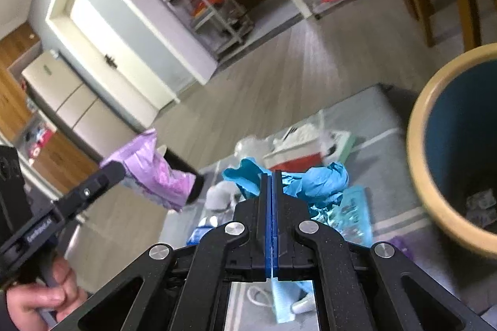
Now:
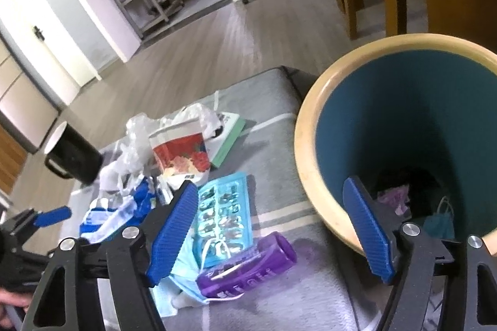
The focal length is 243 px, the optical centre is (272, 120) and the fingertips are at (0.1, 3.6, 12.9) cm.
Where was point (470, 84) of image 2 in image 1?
out of view
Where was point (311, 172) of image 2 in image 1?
[427, 180]
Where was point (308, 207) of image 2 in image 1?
[421, 212]
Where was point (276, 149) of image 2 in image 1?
[388, 162]
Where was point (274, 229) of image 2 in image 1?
[393, 234]
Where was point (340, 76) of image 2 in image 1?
[439, 90]
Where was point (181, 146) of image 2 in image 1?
[301, 165]
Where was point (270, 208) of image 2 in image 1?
[387, 216]
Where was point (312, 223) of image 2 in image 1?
[425, 226]
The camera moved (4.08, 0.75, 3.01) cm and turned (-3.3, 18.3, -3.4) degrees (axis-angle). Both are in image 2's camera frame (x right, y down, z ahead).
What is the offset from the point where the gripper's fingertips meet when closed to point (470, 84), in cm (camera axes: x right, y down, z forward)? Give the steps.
Same point in image 1: out of view, so can't triangulate
Depth by eye ≈ 22.0 cm
Right of the camera ≈ 24.0 cm
Down from the camera ≈ -4.4 cm
From the fingertips = (right, down, depth) − fingertips = (24.0, -4.4, 22.0) − (0.1, 3.6, 12.9) = (23.9, -8.0, 9.1) cm
Between the fingers? no
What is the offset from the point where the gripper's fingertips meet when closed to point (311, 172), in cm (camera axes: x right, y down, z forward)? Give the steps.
Same point in image 1: (427, 180)
Lens distortion: too large to triangulate
Depth by eye ≈ 19.0 cm
Right of the camera ≈ 3.2 cm
Down from the camera ≈ 4.2 cm
From the fingertips = (right, down, depth) − fingertips = (3.2, 4.2, 19.0) − (0.1, 3.6, 12.9) = (3.1, 0.6, 6.1) cm
Between the fingers? no
